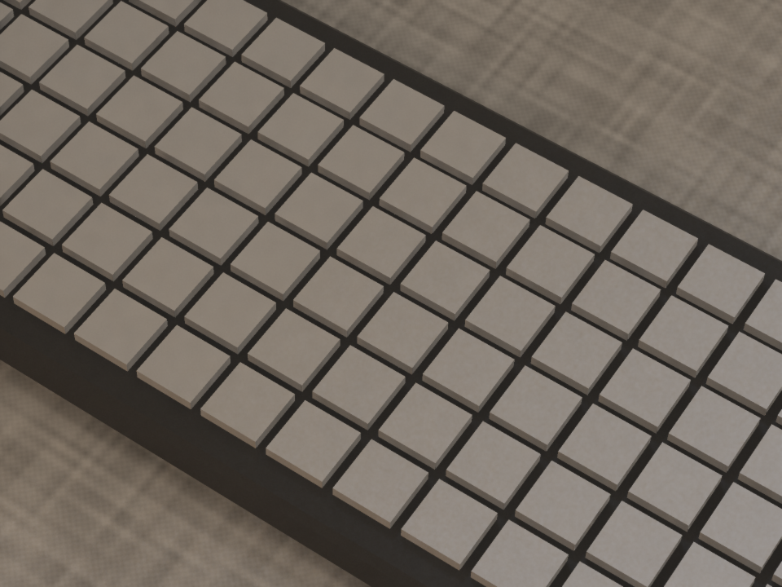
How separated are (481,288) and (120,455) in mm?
98

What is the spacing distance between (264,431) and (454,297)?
0.060 m

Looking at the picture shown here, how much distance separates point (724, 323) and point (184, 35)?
164 mm

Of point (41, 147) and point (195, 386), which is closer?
point (195, 386)

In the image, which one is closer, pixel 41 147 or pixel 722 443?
pixel 722 443

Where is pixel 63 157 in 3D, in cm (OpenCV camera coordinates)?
(-8.4, -3.5, 55.1)

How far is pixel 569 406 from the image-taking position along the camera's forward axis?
512mm

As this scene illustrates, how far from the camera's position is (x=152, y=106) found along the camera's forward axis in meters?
0.561

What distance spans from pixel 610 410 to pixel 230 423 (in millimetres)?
91

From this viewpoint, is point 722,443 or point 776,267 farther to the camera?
point 776,267

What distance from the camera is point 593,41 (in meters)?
0.600

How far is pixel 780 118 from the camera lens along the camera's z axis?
58.6cm

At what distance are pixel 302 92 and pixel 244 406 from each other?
99 millimetres

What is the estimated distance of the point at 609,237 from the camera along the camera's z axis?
1.780ft

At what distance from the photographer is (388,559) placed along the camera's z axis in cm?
49.1

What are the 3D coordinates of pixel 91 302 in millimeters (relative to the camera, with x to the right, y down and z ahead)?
(-73, 2, 528)

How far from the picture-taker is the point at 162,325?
20.59 inches

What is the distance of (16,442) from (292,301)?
0.075 m

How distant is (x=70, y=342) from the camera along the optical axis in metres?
0.523

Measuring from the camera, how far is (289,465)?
0.503m

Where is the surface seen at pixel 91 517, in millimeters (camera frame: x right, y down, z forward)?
(-71, 53, 511)
